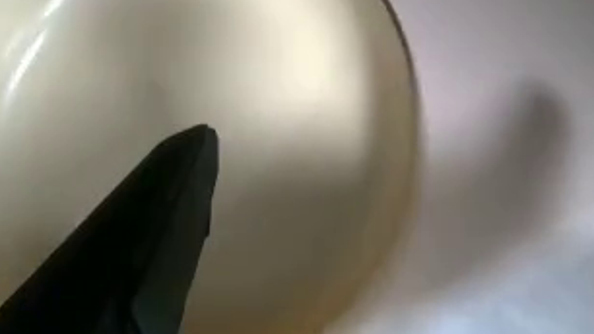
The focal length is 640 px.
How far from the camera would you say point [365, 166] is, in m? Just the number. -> 0.21
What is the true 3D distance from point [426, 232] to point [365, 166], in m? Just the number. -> 0.03
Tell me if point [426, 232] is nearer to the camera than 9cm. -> No.
